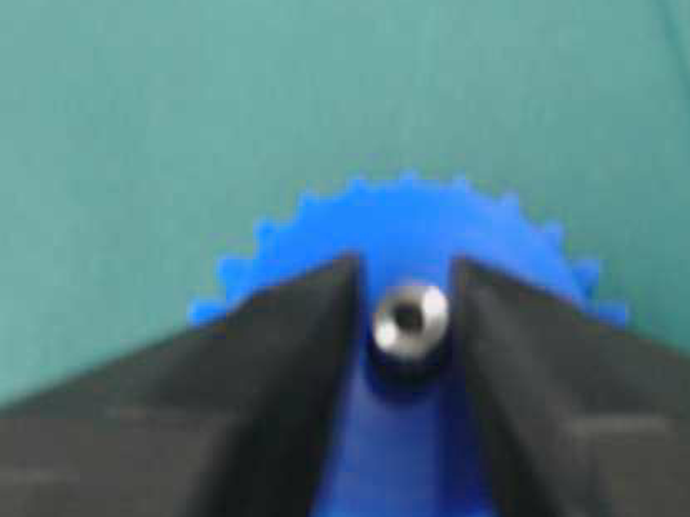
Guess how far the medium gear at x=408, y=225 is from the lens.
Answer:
Around 17.8 cm
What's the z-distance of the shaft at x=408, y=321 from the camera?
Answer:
Around 15.8 cm
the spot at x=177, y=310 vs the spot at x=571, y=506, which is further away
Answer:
The spot at x=177, y=310
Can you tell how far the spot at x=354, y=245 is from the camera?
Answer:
Around 17.7 cm
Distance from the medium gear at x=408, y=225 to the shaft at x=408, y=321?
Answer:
Around 2.6 cm
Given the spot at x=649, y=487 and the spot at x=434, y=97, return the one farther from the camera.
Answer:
The spot at x=434, y=97
